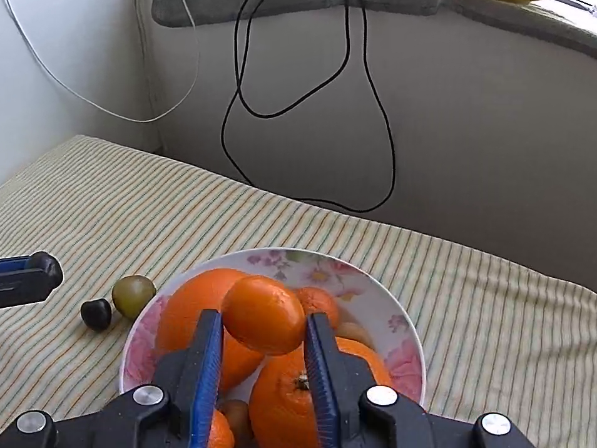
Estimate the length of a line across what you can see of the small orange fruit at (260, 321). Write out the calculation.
True span ≈ 2.3 cm
Edges: (246, 347), (283, 285)
Span in pixels = √((283 - 246)² + (347 - 285)²) = 72 px
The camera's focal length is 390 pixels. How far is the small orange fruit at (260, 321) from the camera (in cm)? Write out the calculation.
Distance from the camera = focal length × true span / span in pixels = 390 × 2.3 / 72 = 12.5 cm
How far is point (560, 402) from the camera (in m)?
0.183
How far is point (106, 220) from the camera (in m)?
0.360
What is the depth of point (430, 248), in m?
0.303
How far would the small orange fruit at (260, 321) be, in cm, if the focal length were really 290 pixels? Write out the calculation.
Distance from the camera = focal length × true span / span in pixels = 290 × 2.3 / 72 = 9.3 cm
